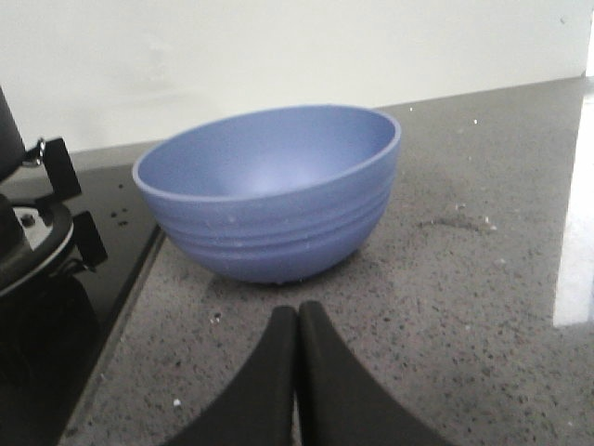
the light blue bowl at (269, 195) width estimate (millimetres) = 121
distance camera to the light blue bowl at (269, 195) (millimetres) = 200
